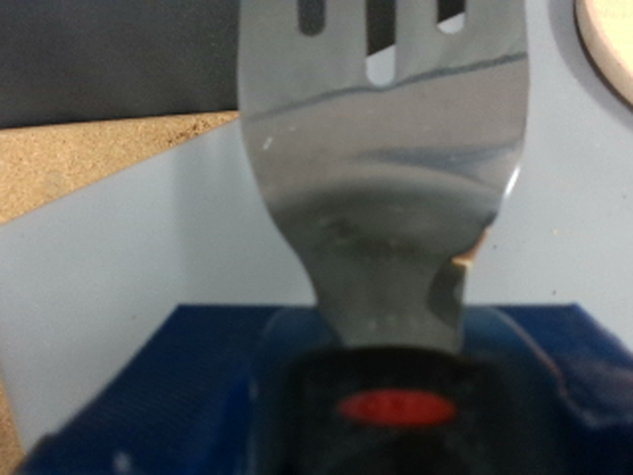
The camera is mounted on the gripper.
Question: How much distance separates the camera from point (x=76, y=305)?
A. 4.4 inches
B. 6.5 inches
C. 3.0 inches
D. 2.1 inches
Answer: B

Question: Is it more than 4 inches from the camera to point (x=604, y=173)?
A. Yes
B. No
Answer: A

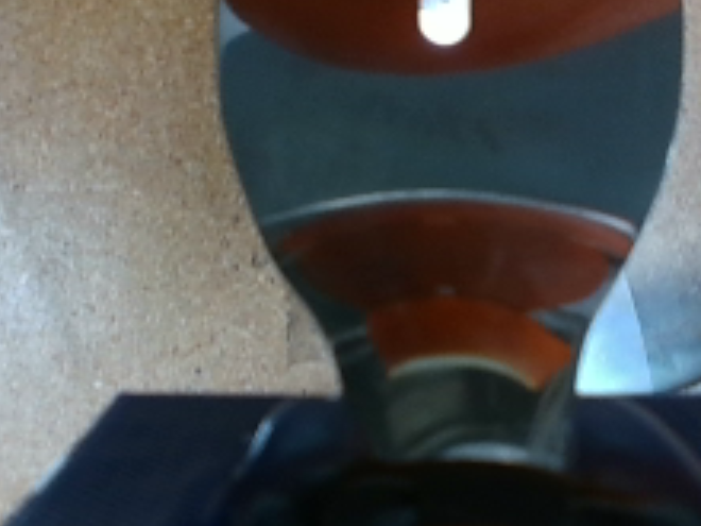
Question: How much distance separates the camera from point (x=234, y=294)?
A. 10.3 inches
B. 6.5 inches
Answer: A

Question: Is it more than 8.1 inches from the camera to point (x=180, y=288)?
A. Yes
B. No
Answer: A

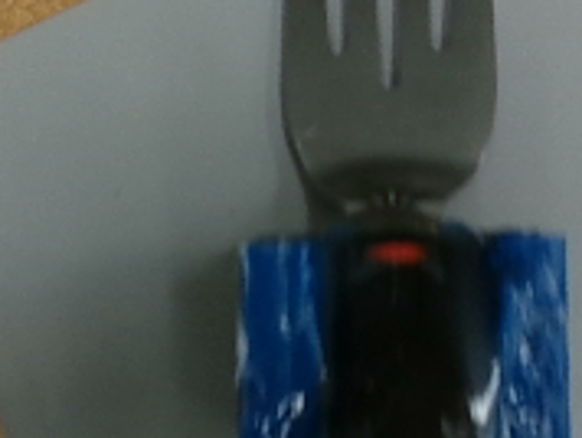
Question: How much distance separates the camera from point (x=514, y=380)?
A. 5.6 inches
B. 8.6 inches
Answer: A

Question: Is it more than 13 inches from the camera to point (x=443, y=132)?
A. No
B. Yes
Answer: A

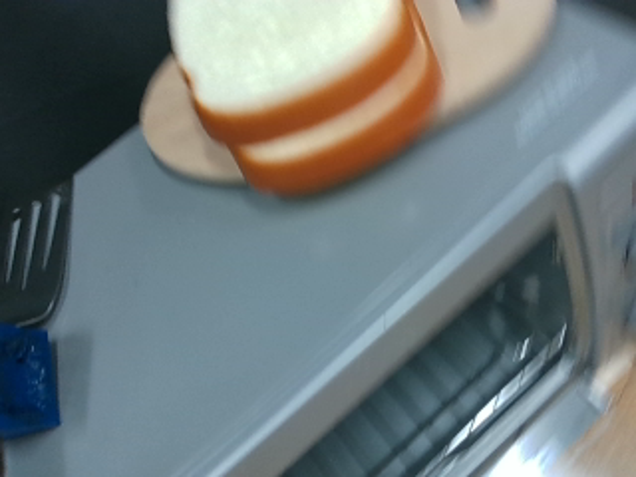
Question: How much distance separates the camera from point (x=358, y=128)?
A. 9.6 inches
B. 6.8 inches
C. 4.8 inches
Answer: A

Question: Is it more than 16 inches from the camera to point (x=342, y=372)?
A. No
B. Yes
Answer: A

